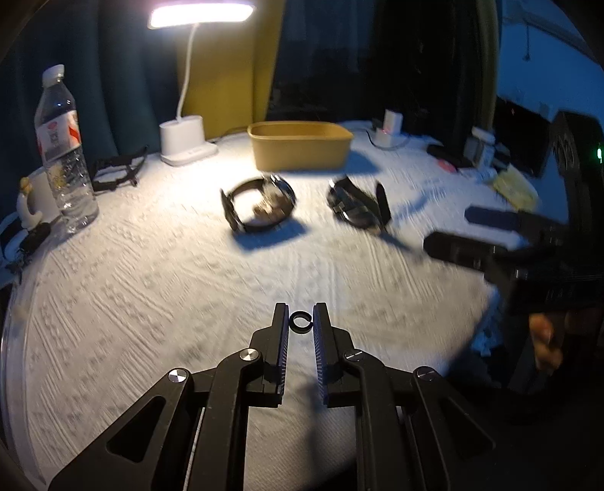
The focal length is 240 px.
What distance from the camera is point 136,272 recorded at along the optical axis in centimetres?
17.1

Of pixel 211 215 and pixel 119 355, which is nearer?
pixel 119 355

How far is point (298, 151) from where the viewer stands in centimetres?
31.5

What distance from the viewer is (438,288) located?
0.604ft

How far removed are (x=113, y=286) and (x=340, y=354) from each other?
19.5cm

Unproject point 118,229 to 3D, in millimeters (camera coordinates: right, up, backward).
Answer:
(-216, 20, -214)

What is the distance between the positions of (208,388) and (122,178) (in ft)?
1.26

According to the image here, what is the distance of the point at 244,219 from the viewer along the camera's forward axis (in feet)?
0.80

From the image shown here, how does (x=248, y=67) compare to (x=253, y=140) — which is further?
(x=248, y=67)

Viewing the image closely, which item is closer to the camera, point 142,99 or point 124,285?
point 124,285

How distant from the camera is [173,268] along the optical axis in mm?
180

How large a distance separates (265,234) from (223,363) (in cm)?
16.6

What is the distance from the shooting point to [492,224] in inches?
6.60

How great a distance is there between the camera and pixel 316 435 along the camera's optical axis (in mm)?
97

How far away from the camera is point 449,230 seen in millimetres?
256

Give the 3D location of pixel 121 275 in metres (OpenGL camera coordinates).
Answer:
(-0.163, -0.027, -0.165)

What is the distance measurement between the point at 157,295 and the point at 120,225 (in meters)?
0.14

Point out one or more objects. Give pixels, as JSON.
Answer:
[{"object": "small black ring", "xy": [300, 322]}]
